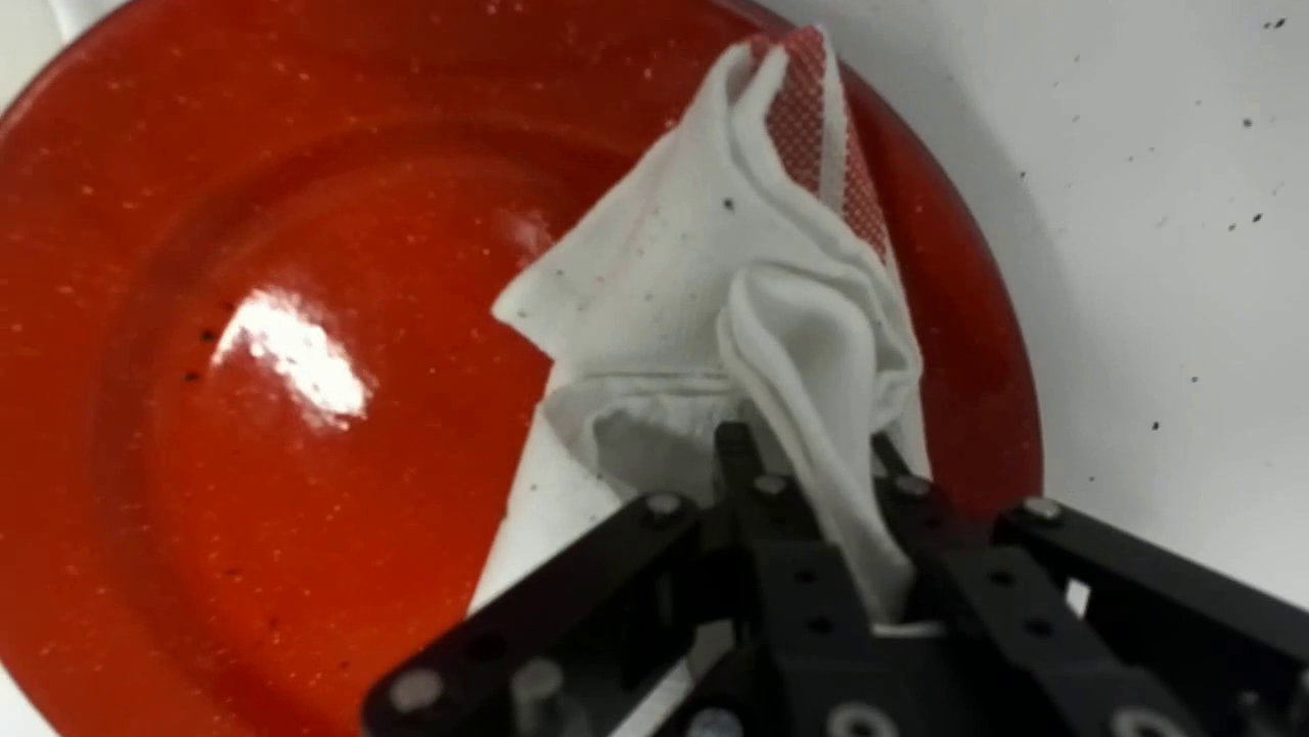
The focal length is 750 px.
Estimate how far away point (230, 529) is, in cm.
19.8
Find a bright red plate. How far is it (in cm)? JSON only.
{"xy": [298, 167], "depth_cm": 16.8}
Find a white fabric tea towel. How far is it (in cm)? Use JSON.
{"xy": [711, 300], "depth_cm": 14.9}
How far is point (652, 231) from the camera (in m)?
0.15
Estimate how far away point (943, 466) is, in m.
0.18
